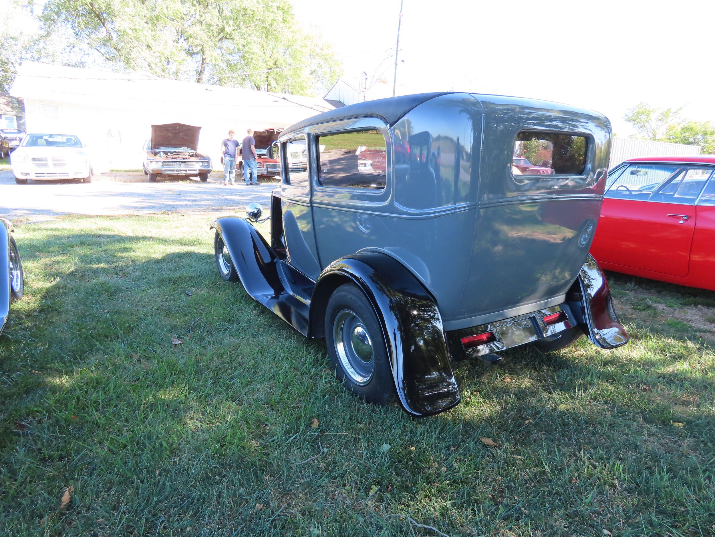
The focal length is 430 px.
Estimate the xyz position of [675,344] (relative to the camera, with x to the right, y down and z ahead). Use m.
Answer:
(2.54, 0.61, 3.40)

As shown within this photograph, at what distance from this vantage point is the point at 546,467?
2105 mm

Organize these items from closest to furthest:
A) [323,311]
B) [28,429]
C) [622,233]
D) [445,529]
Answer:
[445,529], [28,429], [323,311], [622,233]

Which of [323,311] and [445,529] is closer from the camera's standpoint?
[445,529]

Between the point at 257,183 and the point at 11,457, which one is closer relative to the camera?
the point at 11,457

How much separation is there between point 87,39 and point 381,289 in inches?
1462

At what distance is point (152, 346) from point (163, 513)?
166 cm

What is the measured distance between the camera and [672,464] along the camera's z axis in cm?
214

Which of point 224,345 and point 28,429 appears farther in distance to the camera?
point 224,345

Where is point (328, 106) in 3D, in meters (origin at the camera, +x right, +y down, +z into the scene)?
(-1.82, -10.02, 26.42)

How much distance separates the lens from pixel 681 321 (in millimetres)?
3889

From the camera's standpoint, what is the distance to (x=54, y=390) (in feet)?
8.71

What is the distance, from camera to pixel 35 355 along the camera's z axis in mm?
3041

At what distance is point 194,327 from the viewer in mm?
3654

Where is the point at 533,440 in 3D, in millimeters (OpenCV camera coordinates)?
(965, 942, 2336)

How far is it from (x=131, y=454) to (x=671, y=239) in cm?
487

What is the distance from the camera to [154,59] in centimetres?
2966

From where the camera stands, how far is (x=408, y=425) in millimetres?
2408

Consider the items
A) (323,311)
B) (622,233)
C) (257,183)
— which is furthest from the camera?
(257,183)

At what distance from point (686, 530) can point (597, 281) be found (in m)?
1.72

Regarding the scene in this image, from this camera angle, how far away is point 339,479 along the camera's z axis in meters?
2.06

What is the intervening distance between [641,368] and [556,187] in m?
1.55

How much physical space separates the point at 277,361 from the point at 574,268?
217 centimetres
